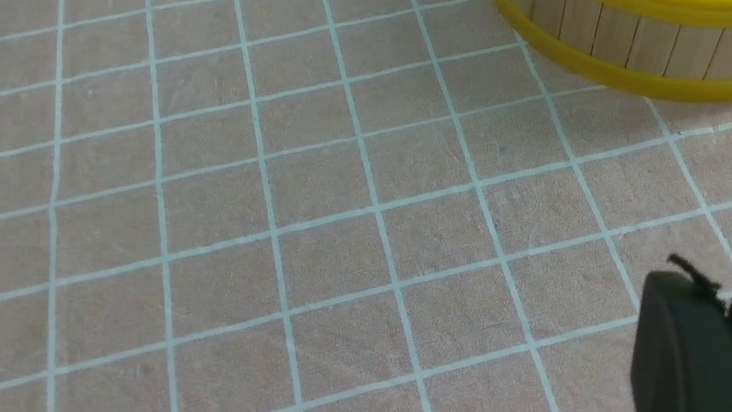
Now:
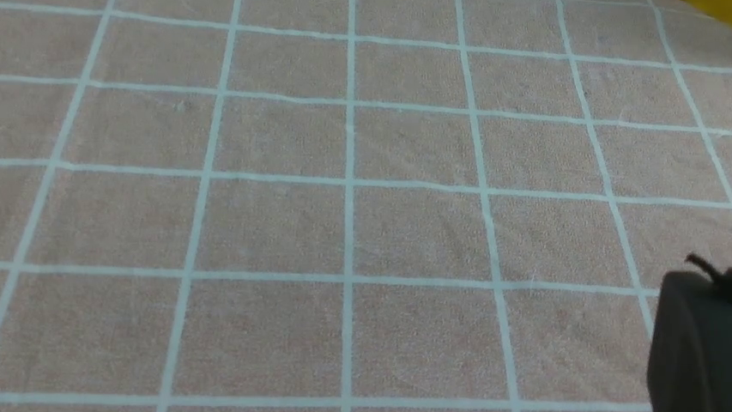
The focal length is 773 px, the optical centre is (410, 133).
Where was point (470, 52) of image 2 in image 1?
[384, 211]
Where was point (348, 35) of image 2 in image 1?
[270, 230]
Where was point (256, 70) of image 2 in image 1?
[196, 304]
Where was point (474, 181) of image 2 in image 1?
[408, 367]
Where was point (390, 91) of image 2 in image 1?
[318, 286]
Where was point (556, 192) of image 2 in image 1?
[482, 355]
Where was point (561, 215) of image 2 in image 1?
[490, 380]
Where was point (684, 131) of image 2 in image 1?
[589, 241]
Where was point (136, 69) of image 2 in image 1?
[92, 340]
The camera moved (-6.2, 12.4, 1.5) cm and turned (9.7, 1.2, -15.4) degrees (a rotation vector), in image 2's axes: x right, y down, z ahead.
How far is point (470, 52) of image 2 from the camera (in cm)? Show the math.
In image 1: (384, 211)
Lens distortion: small
Without the rotation = (384, 211) rotated by (-9.7, -1.2, 15.4) degrees = (329, 333)
Shift in y = 333 - 52 = 281 px
Pixels from centre = 333 - 133 = 200 px
Depth = (focal length * move down - pixels from centre * move ahead) / shift = (773 * 12.4 - 200 * 1.5) / 281 = (9585.2 - 300) / 281 = 9285.2 / 281 = 33.0 cm
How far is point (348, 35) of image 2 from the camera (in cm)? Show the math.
In image 1: (270, 230)
Lens distortion: small
Without the rotation = (270, 230) rotated by (-9.7, -1.2, 15.4) degrees = (209, 321)
Shift in y = 321 - 35 = 286 px
Pixels from centre = 321 - 133 = 188 px
Depth = (focal length * move down - pixels from centre * move ahead) / shift = (773 * 12.4 - 188 * 1.5) / 286 = (9585.2 - 282) / 286 = 9303.2 / 286 = 32.5 cm
